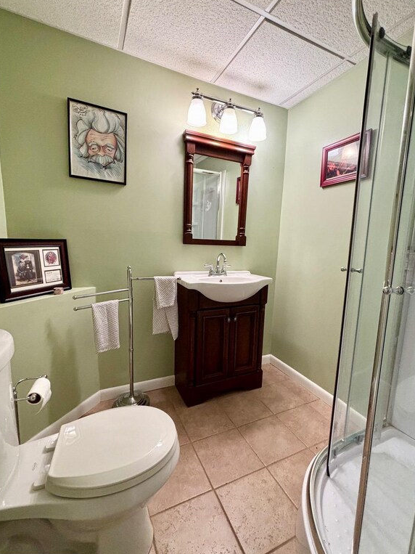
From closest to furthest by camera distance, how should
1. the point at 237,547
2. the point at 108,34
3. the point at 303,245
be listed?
the point at 237,547 → the point at 108,34 → the point at 303,245

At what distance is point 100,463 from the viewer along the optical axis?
2.53ft

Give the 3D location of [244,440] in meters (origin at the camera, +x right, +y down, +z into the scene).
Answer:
(0.22, 0.97, 1.44)

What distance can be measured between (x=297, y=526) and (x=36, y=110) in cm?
229

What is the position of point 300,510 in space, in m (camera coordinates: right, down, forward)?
(0.35, 0.88, 0.91)

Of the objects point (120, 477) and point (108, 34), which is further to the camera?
point (108, 34)

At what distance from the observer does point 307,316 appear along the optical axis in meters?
1.94

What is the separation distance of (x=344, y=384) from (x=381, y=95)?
51.0 inches

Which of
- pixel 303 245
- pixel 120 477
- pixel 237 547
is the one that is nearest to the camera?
pixel 120 477

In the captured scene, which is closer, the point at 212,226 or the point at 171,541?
the point at 171,541

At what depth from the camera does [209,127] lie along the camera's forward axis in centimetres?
180

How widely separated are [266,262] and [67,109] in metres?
1.77

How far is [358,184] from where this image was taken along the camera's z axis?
3.27ft

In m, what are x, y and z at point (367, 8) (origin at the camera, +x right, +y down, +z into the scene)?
(0.76, -1.28, 1.15)

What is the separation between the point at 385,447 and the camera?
43.0 inches

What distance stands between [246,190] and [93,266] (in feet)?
4.21

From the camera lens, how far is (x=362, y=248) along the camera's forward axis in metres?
1.10

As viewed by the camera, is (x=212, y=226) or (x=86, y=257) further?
(x=212, y=226)

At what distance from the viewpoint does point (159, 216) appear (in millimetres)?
1753

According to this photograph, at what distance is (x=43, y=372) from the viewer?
1.33m

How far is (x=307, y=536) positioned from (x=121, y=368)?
4.57 ft

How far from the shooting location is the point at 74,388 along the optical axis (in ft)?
5.04

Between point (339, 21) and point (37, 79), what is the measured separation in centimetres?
160
